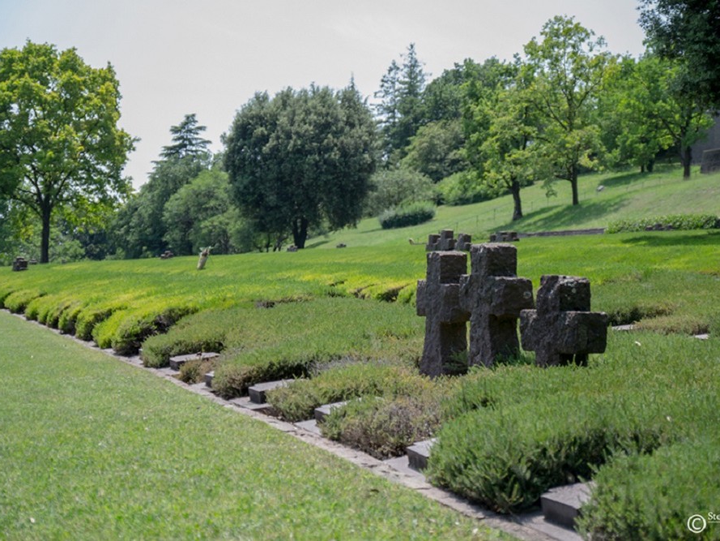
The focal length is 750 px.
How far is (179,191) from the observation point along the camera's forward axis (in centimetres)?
6824

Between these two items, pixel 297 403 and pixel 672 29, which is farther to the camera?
pixel 672 29

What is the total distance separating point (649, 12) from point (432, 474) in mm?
20979

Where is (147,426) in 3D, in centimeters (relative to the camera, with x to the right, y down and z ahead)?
(-174, 128, 624)

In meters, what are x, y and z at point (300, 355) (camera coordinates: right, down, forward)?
(-0.65, 0.94, 8.33)

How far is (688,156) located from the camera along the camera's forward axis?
158ft

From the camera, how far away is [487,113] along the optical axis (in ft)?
165

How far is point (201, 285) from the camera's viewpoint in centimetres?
1755

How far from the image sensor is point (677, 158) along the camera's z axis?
62.5 m

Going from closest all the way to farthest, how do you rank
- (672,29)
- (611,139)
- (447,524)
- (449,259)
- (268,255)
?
(447,524) < (449,259) < (672,29) < (268,255) < (611,139)

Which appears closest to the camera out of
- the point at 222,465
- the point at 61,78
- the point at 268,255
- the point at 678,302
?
the point at 222,465

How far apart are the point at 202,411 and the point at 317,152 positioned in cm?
4465

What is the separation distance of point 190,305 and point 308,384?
684cm

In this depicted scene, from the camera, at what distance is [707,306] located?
924cm

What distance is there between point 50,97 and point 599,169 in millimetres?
34688

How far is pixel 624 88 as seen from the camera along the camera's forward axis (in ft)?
170

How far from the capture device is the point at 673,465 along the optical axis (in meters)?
3.41

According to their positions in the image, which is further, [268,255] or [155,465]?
[268,255]

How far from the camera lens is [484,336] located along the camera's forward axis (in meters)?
6.82

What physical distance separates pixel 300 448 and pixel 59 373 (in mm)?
5566

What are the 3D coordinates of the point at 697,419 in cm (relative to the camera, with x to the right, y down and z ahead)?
(187, 82, 414)

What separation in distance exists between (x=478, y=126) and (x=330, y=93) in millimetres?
10872

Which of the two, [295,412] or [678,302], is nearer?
[295,412]
